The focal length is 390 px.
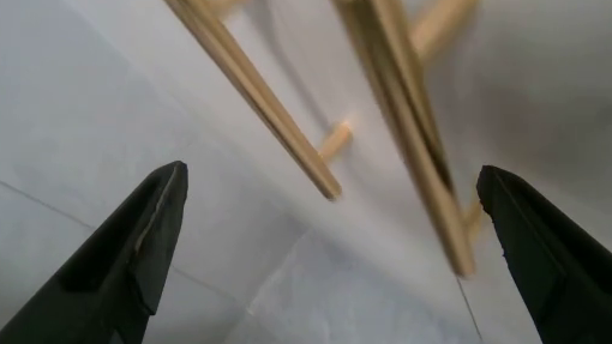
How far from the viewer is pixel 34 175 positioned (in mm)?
465

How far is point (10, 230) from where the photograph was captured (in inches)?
18.51

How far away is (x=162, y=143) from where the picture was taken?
544mm

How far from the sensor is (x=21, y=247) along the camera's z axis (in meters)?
0.48

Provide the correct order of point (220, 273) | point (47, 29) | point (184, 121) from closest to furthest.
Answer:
point (47, 29)
point (184, 121)
point (220, 273)

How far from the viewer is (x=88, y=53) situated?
441mm

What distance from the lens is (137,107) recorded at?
1.645ft

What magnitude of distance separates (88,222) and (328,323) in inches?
18.13

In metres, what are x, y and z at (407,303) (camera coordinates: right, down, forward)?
(0.182, 0.238, 0.696)

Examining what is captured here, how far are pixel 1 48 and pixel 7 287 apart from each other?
0.30m

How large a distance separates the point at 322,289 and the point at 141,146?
45.2cm

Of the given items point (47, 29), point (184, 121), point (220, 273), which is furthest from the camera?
point (220, 273)

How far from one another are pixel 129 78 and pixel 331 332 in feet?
1.83

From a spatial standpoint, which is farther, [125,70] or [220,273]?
[220,273]

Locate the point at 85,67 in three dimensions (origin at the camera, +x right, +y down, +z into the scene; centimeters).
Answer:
(-24.9, -11.8, 44.6)

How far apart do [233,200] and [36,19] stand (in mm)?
379

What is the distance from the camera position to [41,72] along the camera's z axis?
0.42 metres

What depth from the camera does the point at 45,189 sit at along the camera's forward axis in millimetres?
478

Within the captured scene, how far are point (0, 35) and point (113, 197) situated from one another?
0.23 meters

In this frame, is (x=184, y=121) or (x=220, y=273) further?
(x=220, y=273)

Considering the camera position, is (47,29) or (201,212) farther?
(201,212)

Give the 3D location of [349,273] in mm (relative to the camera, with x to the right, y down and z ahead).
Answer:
(87, 203, 774)

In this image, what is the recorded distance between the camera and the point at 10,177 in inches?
17.70
